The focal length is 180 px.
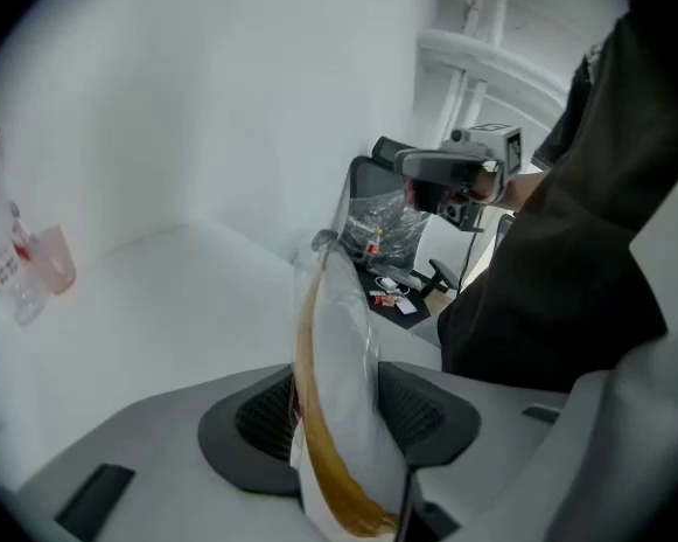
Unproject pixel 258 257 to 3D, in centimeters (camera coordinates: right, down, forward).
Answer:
(-15.4, -2.6, 32.2)

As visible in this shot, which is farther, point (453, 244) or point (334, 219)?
point (453, 244)

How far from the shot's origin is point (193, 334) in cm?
16.9

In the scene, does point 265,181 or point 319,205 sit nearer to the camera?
point 265,181

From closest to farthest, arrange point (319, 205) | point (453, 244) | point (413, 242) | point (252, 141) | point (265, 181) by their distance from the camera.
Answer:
point (252, 141) → point (265, 181) → point (319, 205) → point (413, 242) → point (453, 244)

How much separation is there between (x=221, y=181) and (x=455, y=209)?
1.709ft

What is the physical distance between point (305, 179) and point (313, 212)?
183mm

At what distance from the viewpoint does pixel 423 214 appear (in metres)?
0.928

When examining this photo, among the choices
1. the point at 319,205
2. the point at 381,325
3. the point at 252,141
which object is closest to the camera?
the point at 381,325

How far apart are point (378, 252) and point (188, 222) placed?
2.876ft

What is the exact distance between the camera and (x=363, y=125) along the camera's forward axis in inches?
31.19

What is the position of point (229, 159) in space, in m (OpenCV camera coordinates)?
(-0.281, -0.289, 0.371)

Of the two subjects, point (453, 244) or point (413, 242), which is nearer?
point (413, 242)

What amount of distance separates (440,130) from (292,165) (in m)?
1.371

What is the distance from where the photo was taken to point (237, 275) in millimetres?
269

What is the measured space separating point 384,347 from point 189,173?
530 millimetres

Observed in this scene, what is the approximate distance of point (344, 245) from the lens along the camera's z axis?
3.262 feet

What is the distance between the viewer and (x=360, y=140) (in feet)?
2.769

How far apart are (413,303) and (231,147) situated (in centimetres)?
94.7

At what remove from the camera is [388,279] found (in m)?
0.924

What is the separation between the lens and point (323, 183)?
0.785 metres

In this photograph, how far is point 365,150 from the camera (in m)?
0.945

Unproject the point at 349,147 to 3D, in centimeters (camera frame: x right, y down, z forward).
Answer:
(5.3, -62.9, 80.0)
